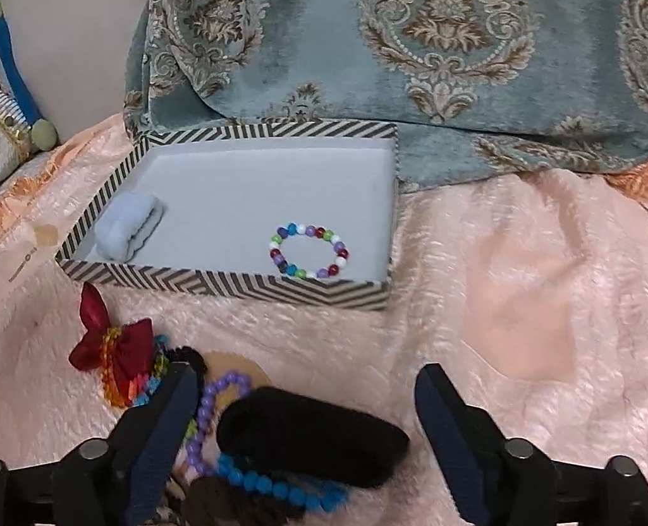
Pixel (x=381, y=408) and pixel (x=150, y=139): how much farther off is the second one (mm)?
234 mm farther.
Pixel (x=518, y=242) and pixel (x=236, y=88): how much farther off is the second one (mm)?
175 mm farther.
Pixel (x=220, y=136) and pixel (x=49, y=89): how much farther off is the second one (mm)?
178 mm farther.
